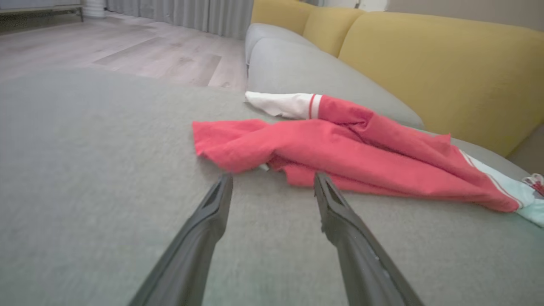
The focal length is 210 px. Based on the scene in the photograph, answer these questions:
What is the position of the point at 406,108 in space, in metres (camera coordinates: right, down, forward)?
(0.476, -0.195, 0.729)

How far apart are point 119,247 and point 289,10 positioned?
285.5cm

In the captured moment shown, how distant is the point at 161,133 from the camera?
0.718 ft

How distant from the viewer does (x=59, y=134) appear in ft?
0.609

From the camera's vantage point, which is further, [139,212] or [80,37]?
[80,37]

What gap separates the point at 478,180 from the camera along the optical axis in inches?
9.99

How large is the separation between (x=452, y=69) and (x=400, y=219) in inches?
30.38

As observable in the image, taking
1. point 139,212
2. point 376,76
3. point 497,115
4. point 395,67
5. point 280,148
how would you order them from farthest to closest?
point 376,76
point 395,67
point 497,115
point 280,148
point 139,212

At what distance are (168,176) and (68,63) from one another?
1635 millimetres

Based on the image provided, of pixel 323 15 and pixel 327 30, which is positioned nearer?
pixel 327 30

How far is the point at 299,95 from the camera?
0.988ft

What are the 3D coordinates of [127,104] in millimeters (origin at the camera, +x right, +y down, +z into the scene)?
(-182, -74, 255)

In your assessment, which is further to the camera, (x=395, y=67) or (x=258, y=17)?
(x=258, y=17)

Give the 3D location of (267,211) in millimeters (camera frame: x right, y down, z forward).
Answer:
(-5, 40, 171)

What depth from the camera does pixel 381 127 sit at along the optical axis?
9.88 inches

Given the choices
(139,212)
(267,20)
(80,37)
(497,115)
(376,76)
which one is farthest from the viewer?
(267,20)

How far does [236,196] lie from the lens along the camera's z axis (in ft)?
0.574

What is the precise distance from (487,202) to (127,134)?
1.356 feet

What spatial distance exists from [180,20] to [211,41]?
92.8 centimetres

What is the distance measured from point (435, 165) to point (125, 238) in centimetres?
33.1

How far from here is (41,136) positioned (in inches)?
7.03

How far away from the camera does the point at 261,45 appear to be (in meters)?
1.222

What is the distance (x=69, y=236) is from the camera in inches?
4.87
